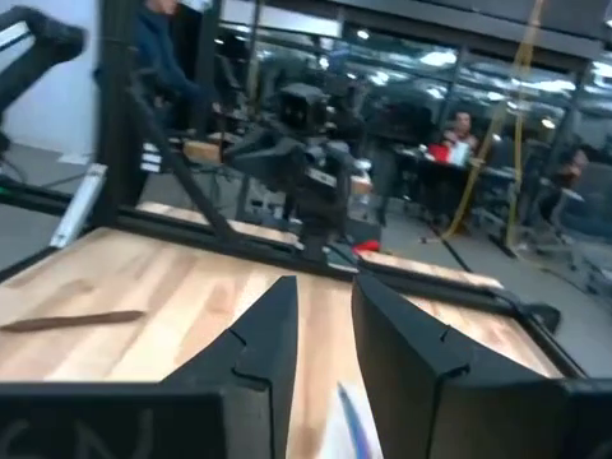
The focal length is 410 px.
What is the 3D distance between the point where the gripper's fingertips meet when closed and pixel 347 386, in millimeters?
373

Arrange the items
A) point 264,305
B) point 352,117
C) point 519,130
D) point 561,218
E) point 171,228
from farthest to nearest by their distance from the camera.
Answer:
point 519,130, point 561,218, point 171,228, point 352,117, point 264,305

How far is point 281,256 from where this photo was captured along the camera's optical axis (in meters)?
0.70

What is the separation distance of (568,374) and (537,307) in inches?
6.03

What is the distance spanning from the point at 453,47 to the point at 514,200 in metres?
1.54

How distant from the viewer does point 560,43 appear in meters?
3.69

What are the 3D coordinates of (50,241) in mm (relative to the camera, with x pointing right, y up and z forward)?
(-383, -18, 607)

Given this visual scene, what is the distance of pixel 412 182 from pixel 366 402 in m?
3.90

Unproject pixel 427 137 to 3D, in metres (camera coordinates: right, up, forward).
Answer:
(1.180, 0.899, 4.066)

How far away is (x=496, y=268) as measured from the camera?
3.57 meters

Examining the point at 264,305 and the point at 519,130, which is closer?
the point at 264,305

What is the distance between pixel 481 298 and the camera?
724mm

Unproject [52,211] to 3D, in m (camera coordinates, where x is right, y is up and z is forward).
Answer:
(-0.441, 0.032, 0.706)

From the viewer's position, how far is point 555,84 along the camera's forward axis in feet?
12.60

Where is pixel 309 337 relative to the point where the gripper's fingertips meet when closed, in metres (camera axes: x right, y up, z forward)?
(-0.004, -0.118, 0.415)

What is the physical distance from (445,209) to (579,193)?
1.10 metres

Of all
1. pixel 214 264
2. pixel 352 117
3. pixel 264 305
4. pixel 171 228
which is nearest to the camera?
pixel 264 305

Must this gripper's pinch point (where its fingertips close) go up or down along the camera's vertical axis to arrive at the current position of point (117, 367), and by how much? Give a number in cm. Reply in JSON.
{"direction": "down", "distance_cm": 11.6}

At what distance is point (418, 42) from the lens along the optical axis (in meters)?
3.83

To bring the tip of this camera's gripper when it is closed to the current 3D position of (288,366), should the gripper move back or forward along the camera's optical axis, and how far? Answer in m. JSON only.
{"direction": "back", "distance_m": 0.030}

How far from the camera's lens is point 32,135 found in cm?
368.8

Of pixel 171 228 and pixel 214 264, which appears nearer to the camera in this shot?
pixel 214 264

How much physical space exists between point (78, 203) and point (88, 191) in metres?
0.03

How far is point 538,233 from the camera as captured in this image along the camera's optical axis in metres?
4.01

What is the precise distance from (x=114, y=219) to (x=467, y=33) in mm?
3945

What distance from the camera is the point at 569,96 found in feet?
12.67

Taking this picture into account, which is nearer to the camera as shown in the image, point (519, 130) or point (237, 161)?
point (237, 161)
